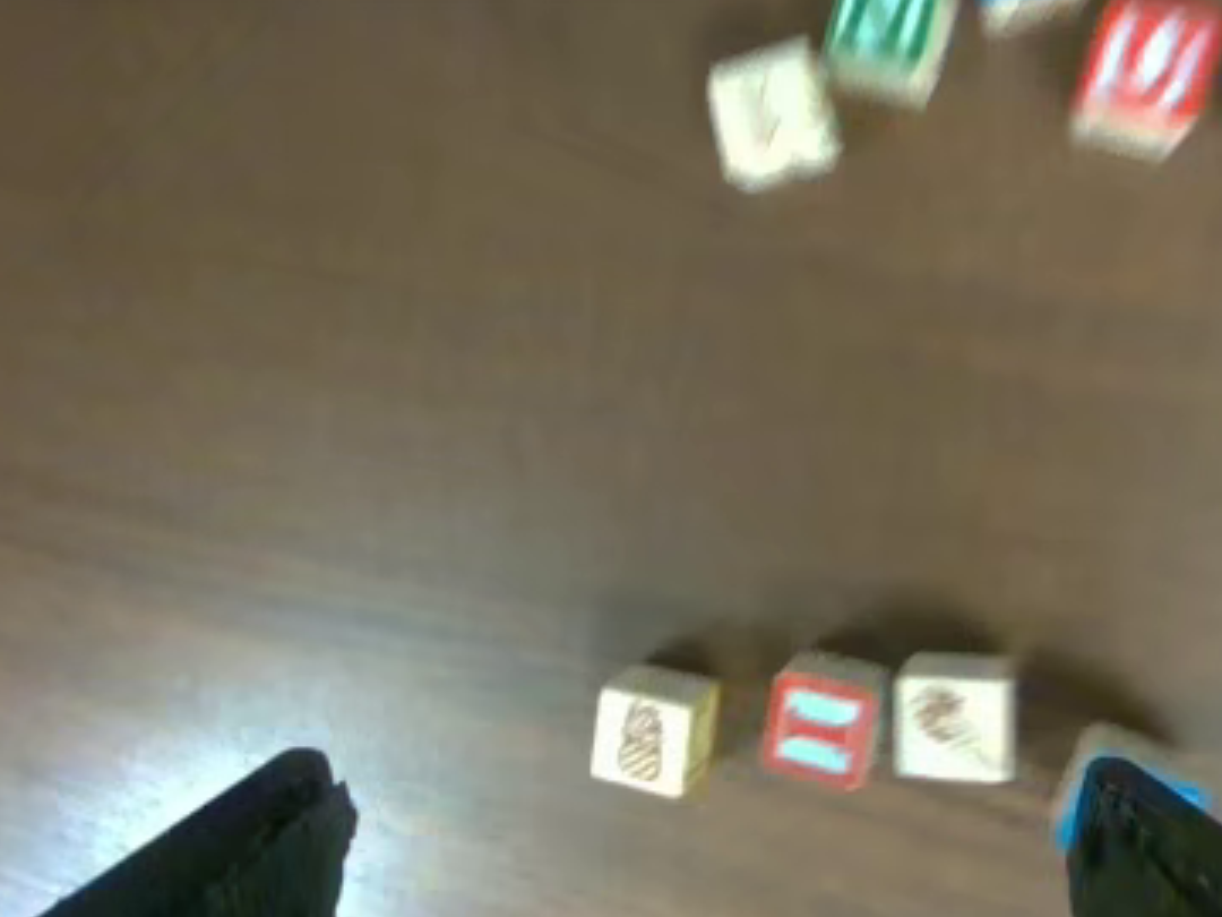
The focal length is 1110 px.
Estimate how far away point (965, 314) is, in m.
0.344
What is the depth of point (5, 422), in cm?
46.8
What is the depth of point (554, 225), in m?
0.387
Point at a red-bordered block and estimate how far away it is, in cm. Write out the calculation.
Position in the image: (1165, 28)
Opposite edges: (1090, 53), (1210, 90)
Apparent span = √((1210 - 1090)² + (90 - 53)²) = 126 px
Real span ≈ 3.3 cm
Distance = focal length · real span / apparent span = 1110 · 3.3 / 126 = 29.1 cm
